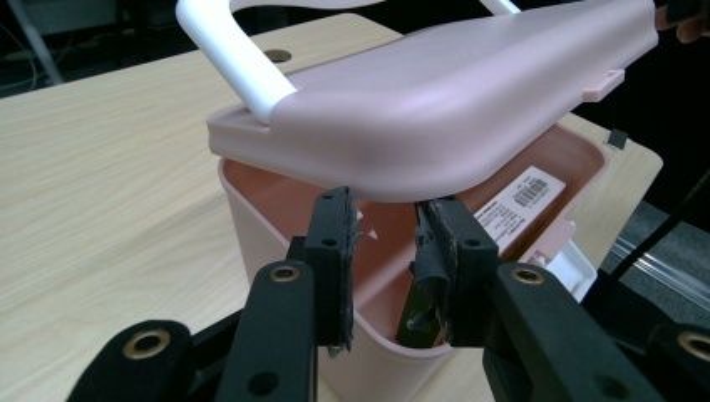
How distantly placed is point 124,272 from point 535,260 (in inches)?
11.62

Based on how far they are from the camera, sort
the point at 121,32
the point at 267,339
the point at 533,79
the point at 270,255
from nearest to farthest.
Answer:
the point at 267,339 < the point at 533,79 < the point at 270,255 < the point at 121,32

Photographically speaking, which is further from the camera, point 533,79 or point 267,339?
point 533,79

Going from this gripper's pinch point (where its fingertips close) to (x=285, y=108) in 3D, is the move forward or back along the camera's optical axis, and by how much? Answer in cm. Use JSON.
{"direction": "forward", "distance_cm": 2.0}

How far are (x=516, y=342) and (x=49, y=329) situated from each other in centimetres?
31.6

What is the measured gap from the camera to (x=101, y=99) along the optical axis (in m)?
0.451

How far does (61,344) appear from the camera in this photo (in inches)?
9.71

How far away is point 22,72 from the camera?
1.558m

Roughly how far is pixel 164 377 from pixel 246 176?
7.17 inches

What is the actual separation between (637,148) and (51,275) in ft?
2.187

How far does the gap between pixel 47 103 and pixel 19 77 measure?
61.90 inches

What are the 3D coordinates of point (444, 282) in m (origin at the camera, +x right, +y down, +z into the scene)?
(0.019, 0.017, 0.077)

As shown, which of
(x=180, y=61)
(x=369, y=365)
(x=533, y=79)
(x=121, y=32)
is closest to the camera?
(x=533, y=79)

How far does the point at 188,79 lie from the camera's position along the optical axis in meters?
0.505

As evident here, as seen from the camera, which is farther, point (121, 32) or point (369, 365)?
point (121, 32)

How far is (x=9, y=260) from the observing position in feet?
0.942

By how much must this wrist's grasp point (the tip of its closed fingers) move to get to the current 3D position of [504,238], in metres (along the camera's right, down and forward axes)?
(0.083, 0.016, 0.111)

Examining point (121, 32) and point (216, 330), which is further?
point (121, 32)

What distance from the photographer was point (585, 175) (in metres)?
0.253

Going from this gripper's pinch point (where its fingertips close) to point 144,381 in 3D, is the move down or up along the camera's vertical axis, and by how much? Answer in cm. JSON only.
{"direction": "down", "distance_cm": 1.7}

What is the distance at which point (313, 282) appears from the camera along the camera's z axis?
67 millimetres

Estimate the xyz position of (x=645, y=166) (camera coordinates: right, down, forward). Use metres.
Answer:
(0.373, -0.044, 0.463)

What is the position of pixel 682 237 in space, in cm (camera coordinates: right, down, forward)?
(125.7, 13.7, 138.4)

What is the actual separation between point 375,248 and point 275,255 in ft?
0.474

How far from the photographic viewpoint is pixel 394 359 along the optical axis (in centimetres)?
14.5

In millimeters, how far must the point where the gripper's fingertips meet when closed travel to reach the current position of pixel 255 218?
89

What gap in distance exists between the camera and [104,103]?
1.463 feet
